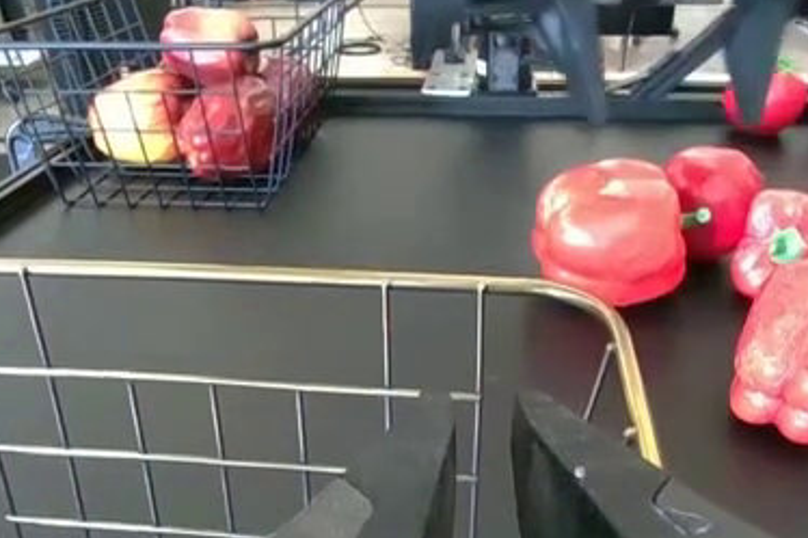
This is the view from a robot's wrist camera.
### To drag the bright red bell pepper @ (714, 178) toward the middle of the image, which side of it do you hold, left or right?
left

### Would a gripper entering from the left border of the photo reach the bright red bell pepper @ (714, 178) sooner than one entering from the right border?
no

